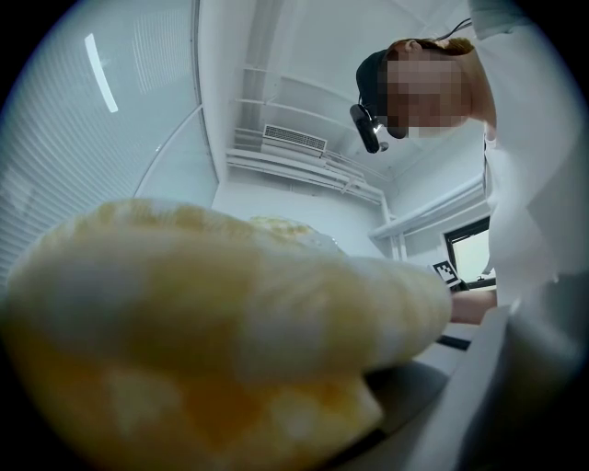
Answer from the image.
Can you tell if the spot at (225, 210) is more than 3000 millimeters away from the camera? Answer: no
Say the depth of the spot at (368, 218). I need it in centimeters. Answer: 279.3 centimeters
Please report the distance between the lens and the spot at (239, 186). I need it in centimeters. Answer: 208.7 centimeters
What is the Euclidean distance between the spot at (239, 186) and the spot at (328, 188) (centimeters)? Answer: 167.4 centimeters
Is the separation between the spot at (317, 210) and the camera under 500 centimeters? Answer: yes
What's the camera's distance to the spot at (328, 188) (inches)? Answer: 106.3 inches
